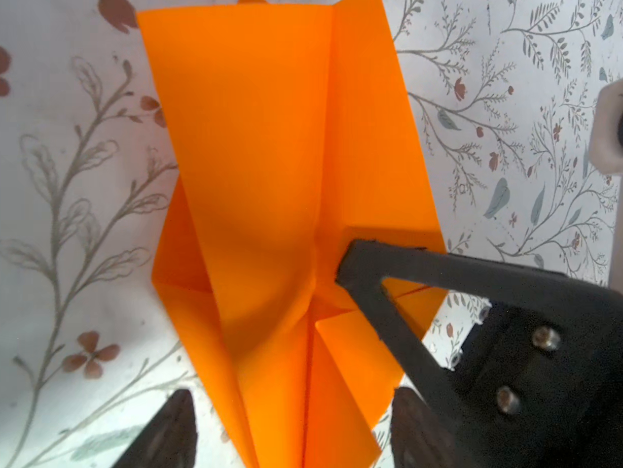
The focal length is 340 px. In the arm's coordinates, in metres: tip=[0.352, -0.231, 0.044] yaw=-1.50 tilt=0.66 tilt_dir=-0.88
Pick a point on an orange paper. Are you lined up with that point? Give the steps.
Orange paper: pixel (283, 92)
Where the gripper would land if it went straight down: (258, 372)
Gap right in the picture ~ 0.007 m
Gap up in the picture ~ 0.085 m
Picture right, in the arm's axes = (cos(yaw), sin(yaw)) = (cos(-1.50), sin(-1.50)) = (0.071, -0.997)
Picture up, in the arm's axes = (-sin(yaw), cos(yaw)) = (0.997, 0.071)
Move = gap right * picture right + gap up * picture up = 0.007 * (0.071, -0.997) + 0.085 * (0.997, 0.071) = (0.085, -0.001) m
Target = tip + move = (0.352, -0.231) + (0.085, -0.001) = (0.437, -0.232) m
Distance to move = sqrt(0.085**2 + (-0.001)**2) = 0.085 m
Lined up (within 0.02 m)? 0.085 >= 0.02, so no
